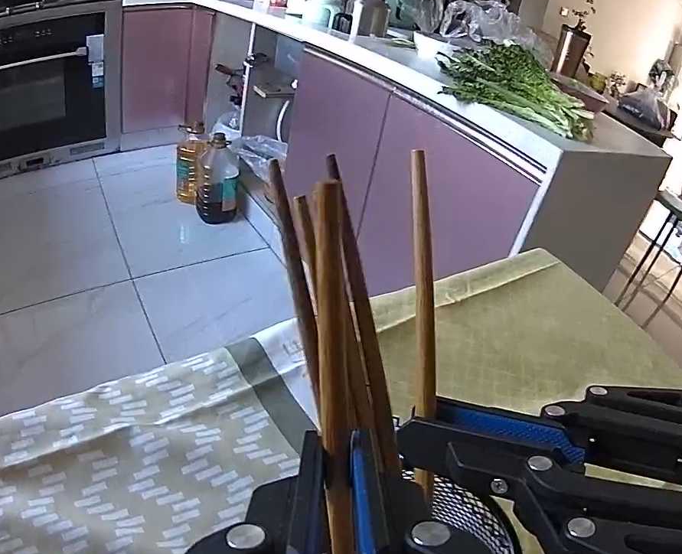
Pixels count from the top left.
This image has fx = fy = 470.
[request] How far off is the spot at [394, 280] from whoever took this picture? (Unit: centimeters) Round it.
[reply] 110 cm
[request] Locate a tiled kitchen floor with one point.
[reply] [47, 257]
